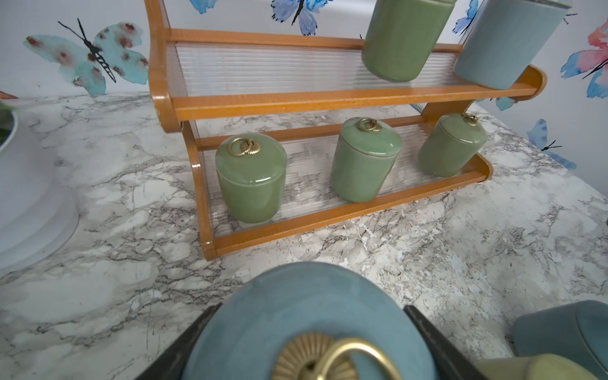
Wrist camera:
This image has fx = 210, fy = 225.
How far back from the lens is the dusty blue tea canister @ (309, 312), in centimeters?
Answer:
About 6.4 cm.
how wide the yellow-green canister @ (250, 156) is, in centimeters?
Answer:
About 6.7 cm.
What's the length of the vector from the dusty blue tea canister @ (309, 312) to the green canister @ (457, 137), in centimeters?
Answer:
About 35.9 cm.
